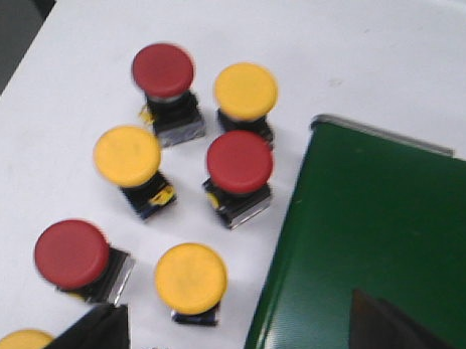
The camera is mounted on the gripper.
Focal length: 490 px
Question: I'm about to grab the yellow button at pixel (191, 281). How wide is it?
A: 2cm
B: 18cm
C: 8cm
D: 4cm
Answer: D: 4cm

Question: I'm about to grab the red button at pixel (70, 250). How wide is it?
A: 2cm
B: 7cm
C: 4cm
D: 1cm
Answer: C: 4cm

